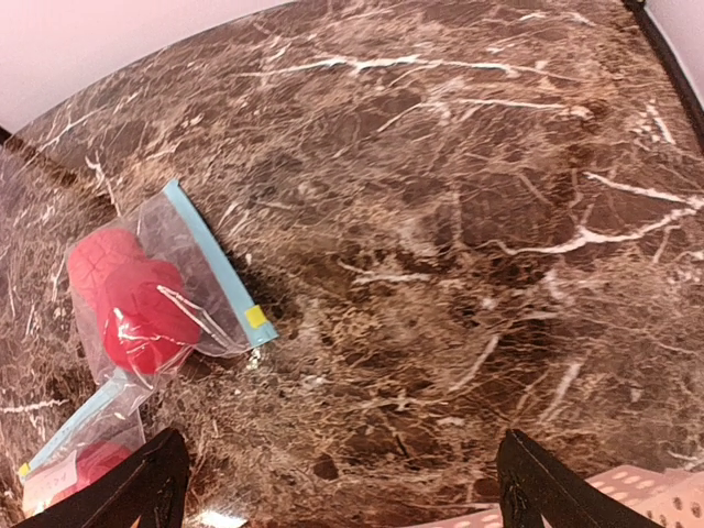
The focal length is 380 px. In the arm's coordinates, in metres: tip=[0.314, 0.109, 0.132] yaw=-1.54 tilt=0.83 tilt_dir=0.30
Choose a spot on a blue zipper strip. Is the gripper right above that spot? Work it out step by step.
Blue zipper strip: at (260, 332)
Spot straight below the gripper: (403, 421)
Error right in the picture ≈ -0.079 m
Error up in the picture ≈ 0.053 m
Picture right, in the arm's axes = (cos(yaw), sin(yaw)) = (cos(-1.54), sin(-1.54)) = (0.031, -1.000)
Picture up, in the arm's axes = (-sin(yaw), cos(yaw)) = (1.000, 0.031)
Move = error right × picture right + error up × picture up = -0.079 × (0.031, -1.000) + 0.053 × (1.000, 0.031) = (0.051, 0.081) m
New position = tip + move = (0.314, 0.109) + (0.051, 0.081) = (0.365, 0.190) m
Length of the move = √(0.051² + 0.081²) = 0.096 m
Lined up (within 0.02 m)? 0.096 ≥ 0.02, so no
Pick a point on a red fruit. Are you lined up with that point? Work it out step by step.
Red fruit: at (145, 330)
Spot straight below the gripper: (403, 421)
Error right in the picture ≈ -0.139 m
Error up in the picture ≈ 0.048 m
Picture right, in the arm's axes = (cos(yaw), sin(yaw)) = (cos(-1.54), sin(-1.54)) = (0.031, -1.000)
Picture up, in the arm's axes = (-sin(yaw), cos(yaw)) = (1.000, 0.031)
Move = error right × picture right + error up × picture up = -0.139 × (0.031, -1.000) + 0.048 × (1.000, 0.031) = (0.044, 0.140) m
New position = tip + move = (0.314, 0.109) + (0.044, 0.140) = (0.358, 0.249) m
Length of the move = √(0.044² + 0.140²) = 0.147 m
Lined up (within 0.02 m)? 0.147 ≥ 0.02, so no
